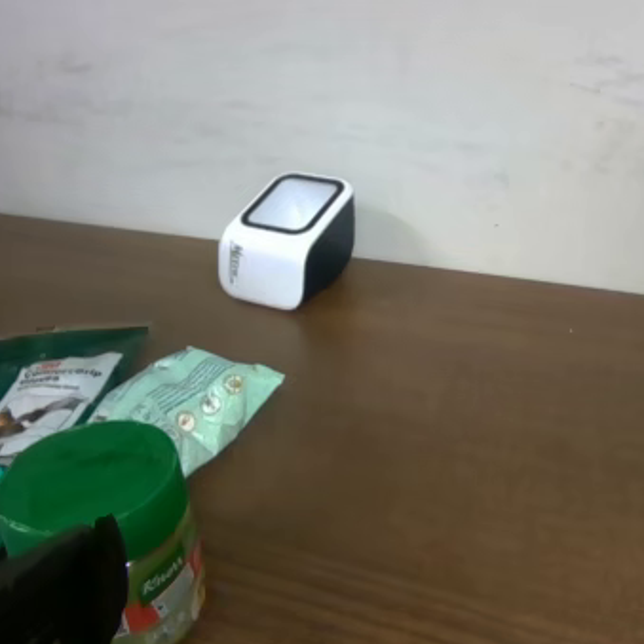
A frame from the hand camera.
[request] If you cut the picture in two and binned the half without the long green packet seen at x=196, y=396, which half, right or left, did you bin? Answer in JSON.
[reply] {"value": "right"}
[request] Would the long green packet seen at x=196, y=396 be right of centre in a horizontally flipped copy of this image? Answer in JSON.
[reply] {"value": "yes"}
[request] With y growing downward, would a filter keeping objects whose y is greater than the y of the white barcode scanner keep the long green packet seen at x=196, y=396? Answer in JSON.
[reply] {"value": "yes"}
